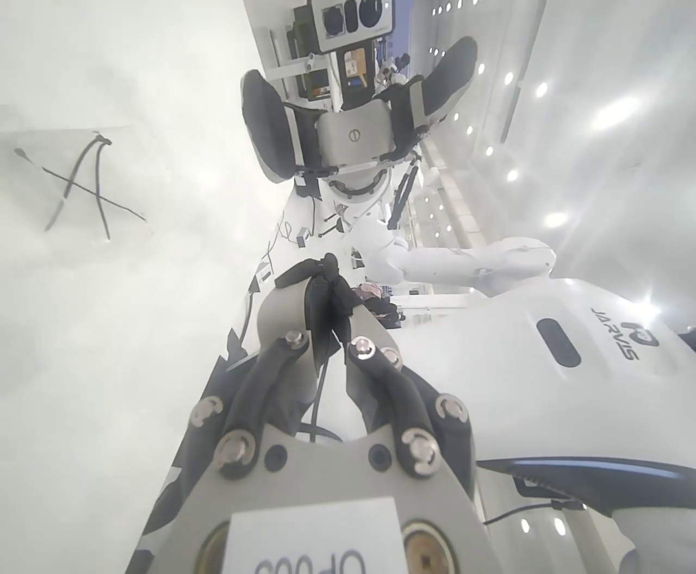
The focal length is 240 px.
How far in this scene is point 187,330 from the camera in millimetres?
321

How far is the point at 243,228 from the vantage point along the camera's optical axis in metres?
0.463

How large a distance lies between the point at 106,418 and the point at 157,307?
113 mm

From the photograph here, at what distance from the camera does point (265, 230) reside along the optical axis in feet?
1.787

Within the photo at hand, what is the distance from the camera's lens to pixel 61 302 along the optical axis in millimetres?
197

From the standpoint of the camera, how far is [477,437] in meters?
0.316

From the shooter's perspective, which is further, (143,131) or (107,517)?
(143,131)

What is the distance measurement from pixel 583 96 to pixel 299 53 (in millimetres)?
4034

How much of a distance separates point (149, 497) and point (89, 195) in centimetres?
31.2

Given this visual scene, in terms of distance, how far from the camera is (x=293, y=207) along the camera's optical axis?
8.154 feet

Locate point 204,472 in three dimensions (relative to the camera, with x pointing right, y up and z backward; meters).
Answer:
(-0.032, -0.046, -0.060)

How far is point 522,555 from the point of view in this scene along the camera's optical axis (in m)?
3.069

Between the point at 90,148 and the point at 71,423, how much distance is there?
240 mm

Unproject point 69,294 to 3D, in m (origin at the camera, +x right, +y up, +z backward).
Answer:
(-0.221, -0.008, -0.202)

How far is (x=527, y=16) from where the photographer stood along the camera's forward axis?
3.978 metres

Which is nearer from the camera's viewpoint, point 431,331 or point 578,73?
point 431,331

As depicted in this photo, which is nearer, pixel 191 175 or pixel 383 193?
pixel 383 193
